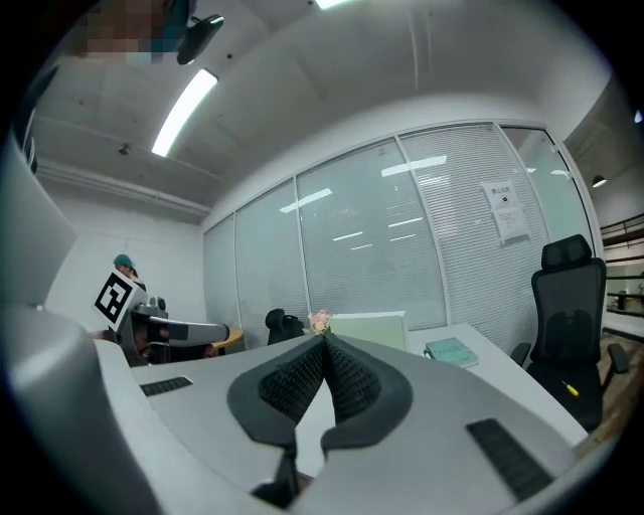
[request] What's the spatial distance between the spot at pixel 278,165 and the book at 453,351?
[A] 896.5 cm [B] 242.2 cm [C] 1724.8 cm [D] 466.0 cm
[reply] [B]
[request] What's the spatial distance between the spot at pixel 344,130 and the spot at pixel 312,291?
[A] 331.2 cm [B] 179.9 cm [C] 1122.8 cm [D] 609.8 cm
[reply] [B]
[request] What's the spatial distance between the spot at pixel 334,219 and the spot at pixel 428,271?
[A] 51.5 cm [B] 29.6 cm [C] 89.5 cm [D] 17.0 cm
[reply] [C]
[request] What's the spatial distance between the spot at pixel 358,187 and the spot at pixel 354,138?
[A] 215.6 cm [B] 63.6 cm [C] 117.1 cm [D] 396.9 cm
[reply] [B]
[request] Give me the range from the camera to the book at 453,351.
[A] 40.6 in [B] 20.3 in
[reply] [B]
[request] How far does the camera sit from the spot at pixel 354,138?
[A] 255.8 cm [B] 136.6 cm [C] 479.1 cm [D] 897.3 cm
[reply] [B]
